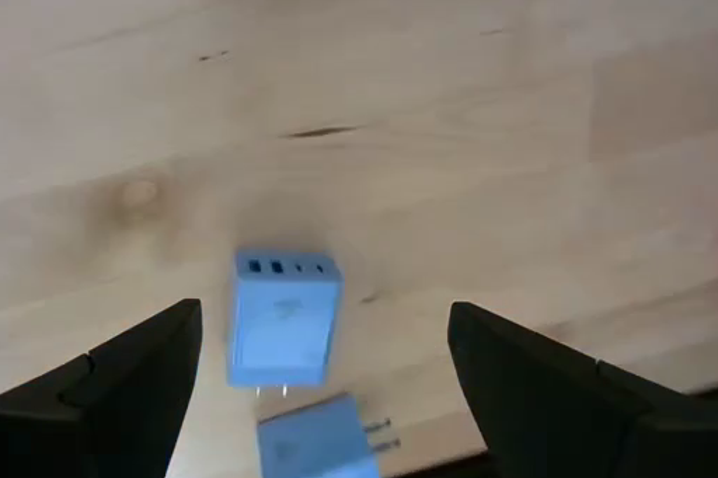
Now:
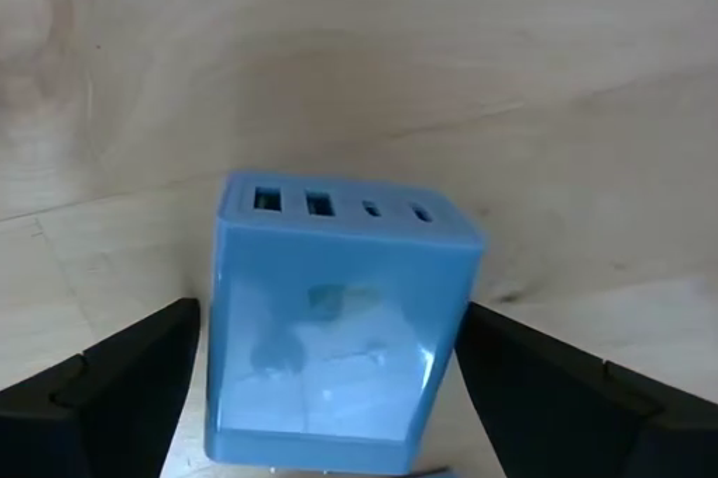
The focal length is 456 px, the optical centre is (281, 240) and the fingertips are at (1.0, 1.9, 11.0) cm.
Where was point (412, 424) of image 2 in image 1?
[323, 359]
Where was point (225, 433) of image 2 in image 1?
[236, 364]
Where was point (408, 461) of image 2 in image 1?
[321, 376]
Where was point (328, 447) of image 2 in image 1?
[285, 371]
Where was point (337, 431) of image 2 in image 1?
[289, 363]
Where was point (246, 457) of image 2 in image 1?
[246, 380]
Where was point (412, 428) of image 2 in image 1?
[321, 359]
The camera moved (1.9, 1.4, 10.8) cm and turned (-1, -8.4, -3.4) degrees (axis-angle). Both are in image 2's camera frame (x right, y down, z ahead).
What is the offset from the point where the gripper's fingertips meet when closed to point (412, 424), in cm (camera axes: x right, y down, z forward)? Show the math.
Match in image 1: (323, 359)
Lens distortion: small
With the camera's turn undone = (323, 359) rotated by (1, 8.4, 3.4) degrees = (384, 358)
Shift in y = 358 - 424 = -66 px
Pixels from centre = 358 - 240 = 118 px
Depth = (focal length * move down - pixels from centre * move ahead) / shift = (456 * 1.4 - 118 * 10.8) / (-66) = (638.4 - 1274.4) / (-66) = -636 / (-66) = 9.6 cm
Right of the camera = (x - centre x) * depth / focal length = (412 - 281) * 9.6 / 456 = 2.8 cm
Down from the camera = (y - centre y) * depth / focal length = (424 - 240) * 9.6 / 456 = 3.9 cm
From the fingertips = (right, down, depth) - fingertips = (2.8, 3.9, 9.6) - (1.0, 1.9, 11.0) = (1.8, 2.0, -1.4) cm
Between the fingers? maybe
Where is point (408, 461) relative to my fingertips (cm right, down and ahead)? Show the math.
Match in image 1: (321, 376)
Lens distortion: small
With the camera's turn undone = (321, 376) rotated by (1, 8.4, 3.4) degrees = (381, 375)
Shift in y = 375 - 461 = -86 px
Pixels from centre = 375 - 240 = 135 px
Depth = (focal length * move down - pixels from centre * move ahead) / shift = (456 * 1.4 - 135 * 10.8) / (-86) = (638.4 - 1458) / (-86) = -819.6 / (-86) = 9.5 cm
Right of the camera = (x - centre x) * depth / focal length = (408 - 281) * 9.5 / 456 = 2.6 cm
Down from the camera = (y - centre y) * depth / focal length = (461 - 240) * 9.5 / 456 = 4.6 cm
From the fingertips = (right, down, depth) - fingertips = (2.6, 4.6, 9.5) - (1.0, 1.9, 11.0) = (1.6, 2.7, -1.5) cm
Between the fingers? no
